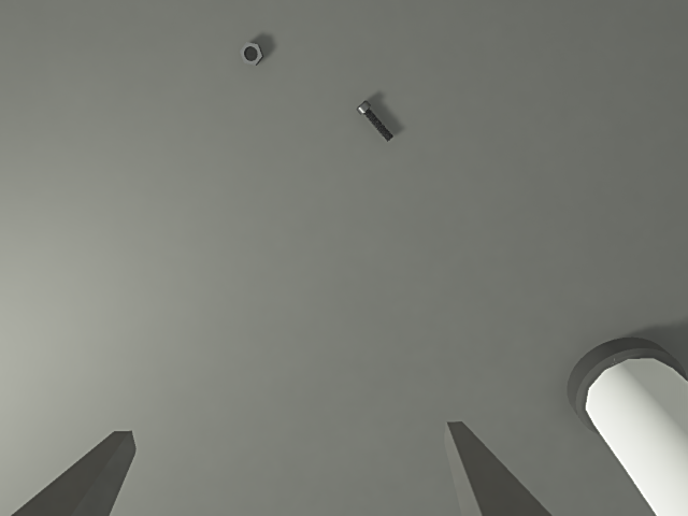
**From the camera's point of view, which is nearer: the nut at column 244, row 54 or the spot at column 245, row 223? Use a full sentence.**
The nearer to the camera, of the nut at column 244, row 54 and the spot at column 245, row 223, is the nut at column 244, row 54.

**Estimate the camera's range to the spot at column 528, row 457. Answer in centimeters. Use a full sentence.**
The distance between the lens and the spot at column 528, row 457 is 44 centimeters.

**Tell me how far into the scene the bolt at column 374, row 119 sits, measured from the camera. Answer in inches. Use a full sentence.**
The bolt at column 374, row 119 is at a depth of 13 inches.

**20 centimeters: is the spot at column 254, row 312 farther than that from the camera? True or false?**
true

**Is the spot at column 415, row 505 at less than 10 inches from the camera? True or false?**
false

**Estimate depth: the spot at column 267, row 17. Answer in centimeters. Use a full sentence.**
From the lens, the spot at column 267, row 17 is about 31 centimeters away.

